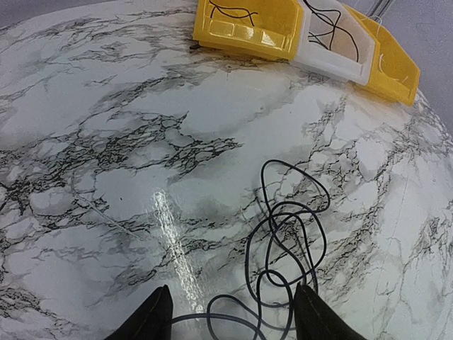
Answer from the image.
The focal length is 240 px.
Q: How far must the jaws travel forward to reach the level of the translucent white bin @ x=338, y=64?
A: The translucent white bin @ x=338, y=64: 23.8 cm.
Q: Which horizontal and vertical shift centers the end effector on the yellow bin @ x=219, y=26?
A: It needs 1.4 cm left and 13.9 cm up.
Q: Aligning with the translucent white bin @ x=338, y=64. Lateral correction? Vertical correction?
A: Shift 13.7 cm right and 10.7 cm up.
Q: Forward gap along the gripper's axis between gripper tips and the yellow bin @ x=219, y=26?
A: Around 21.0 cm forward.
